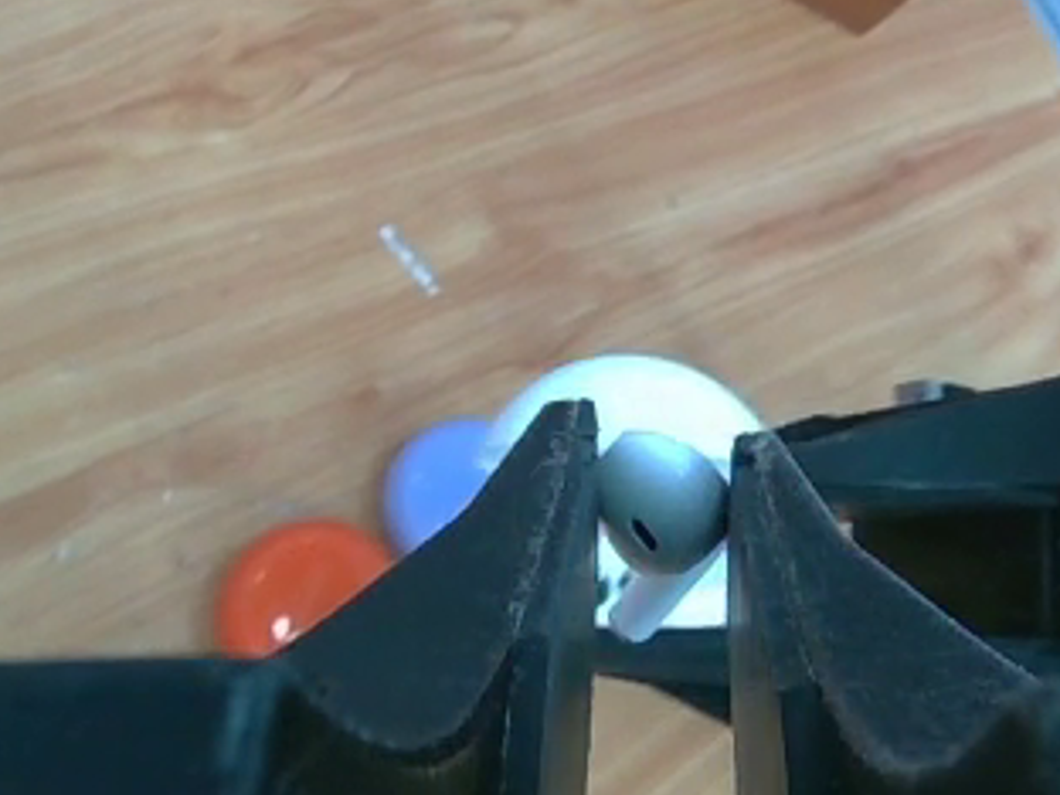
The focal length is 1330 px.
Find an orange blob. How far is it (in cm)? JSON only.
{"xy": [304, 569], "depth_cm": 33.6}
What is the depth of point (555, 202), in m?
0.45
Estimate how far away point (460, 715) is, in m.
0.07
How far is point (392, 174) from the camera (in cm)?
42.1
